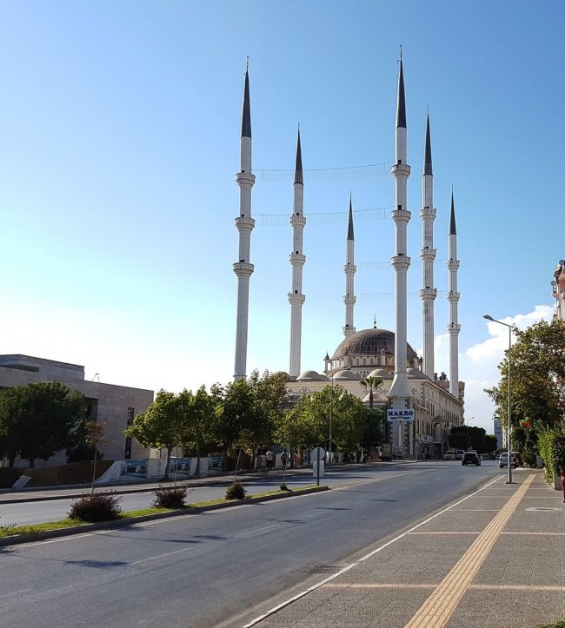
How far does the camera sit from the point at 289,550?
1322cm

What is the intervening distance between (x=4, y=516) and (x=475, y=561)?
1453 cm

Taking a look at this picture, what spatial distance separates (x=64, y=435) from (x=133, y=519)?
33.2 meters

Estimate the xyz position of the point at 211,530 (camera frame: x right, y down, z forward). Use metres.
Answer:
(-1.64, 5.02, 16.12)

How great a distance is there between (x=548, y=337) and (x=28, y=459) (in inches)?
1375

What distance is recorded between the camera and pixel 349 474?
46.5 metres

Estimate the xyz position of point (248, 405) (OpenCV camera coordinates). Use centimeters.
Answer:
(-245, 651, 4953)

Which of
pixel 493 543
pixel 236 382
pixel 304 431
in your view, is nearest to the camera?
pixel 493 543

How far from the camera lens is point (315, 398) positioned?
70312mm

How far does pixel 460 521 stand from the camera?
57.9ft

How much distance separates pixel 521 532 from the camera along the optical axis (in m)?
15.1

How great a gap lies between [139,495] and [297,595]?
21859 mm

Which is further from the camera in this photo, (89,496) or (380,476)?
(380,476)

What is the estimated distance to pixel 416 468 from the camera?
57188 mm

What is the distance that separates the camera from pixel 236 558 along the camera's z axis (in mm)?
12102

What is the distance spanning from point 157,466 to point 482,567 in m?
33.3

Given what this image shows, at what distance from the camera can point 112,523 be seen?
54.6 ft

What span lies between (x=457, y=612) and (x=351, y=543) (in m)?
6.54

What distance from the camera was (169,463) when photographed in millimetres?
42688

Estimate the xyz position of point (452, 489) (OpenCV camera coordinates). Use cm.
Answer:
(761, 786, 3111)

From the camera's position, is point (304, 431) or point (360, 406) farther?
point (360, 406)

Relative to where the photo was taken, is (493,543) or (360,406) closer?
(493,543)

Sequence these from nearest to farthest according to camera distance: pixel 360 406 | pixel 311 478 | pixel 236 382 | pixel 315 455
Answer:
pixel 315 455
pixel 311 478
pixel 236 382
pixel 360 406
